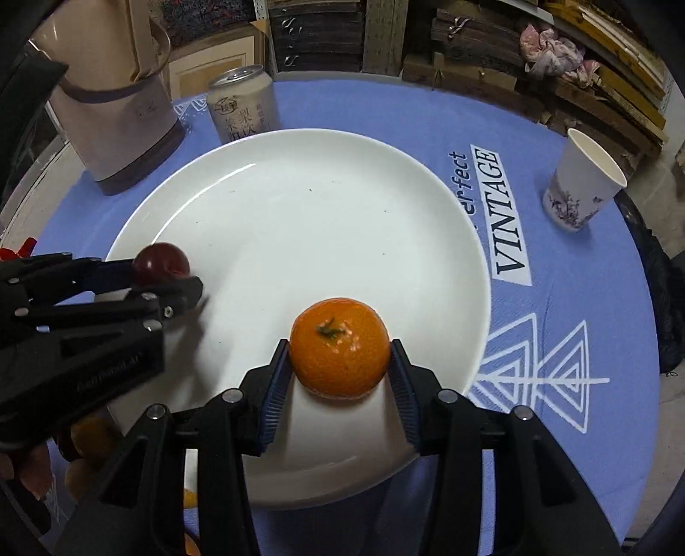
> If the robot grabbed the dark brown fruit at [160, 263] when it meant to grab the tangerine at [338, 338], did it err to the right or left?
left
> A mislabeled point sits on the dark brown fruit at [160, 263] although it was supposed to mark the tangerine at [338, 338]. Is the mistake an offset to the left or right?
left
